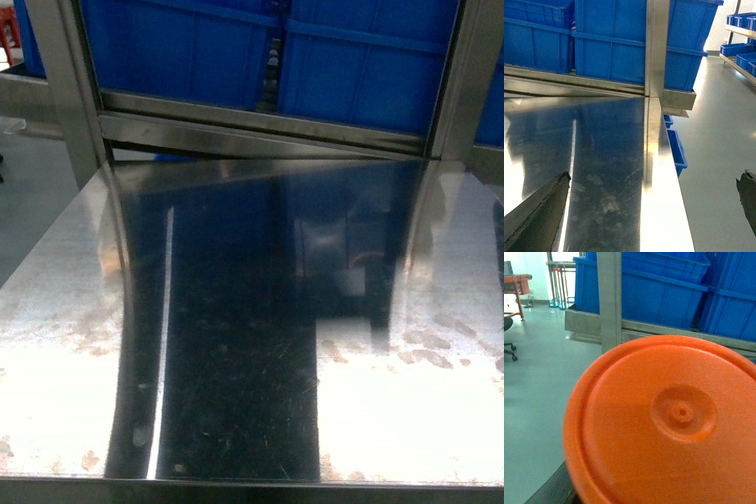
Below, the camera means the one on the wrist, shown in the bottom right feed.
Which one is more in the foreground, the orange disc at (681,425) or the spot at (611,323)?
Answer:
The orange disc at (681,425)
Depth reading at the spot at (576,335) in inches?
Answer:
Approximately 29.8 in
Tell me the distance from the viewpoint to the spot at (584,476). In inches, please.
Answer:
Approximately 2.4 in
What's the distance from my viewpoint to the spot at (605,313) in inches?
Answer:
Approximately 25.6 in
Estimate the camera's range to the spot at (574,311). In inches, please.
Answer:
Approximately 27.7 in
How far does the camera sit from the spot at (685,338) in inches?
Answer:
Approximately 3.3 in
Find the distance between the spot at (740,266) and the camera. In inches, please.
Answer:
Approximately 26.1 in
